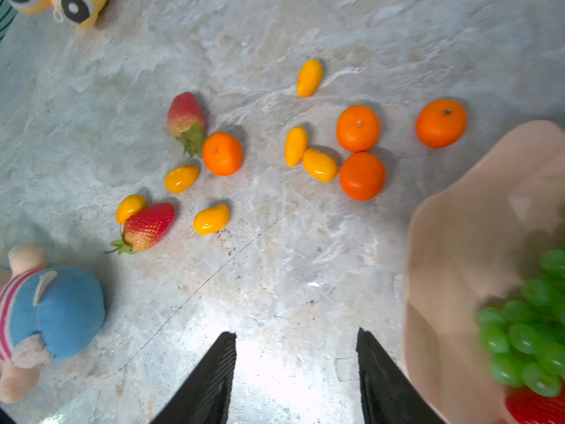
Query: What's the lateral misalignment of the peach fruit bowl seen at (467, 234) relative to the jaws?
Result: right by 15.1 cm
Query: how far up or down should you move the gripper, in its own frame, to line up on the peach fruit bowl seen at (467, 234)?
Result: down by 2.2 cm
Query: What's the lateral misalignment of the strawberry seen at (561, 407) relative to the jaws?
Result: right by 17.6 cm
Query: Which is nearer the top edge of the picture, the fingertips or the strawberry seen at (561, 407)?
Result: the fingertips
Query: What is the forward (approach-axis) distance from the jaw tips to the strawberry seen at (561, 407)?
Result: 2.4 cm
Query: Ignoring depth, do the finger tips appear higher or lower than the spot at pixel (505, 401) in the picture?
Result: higher
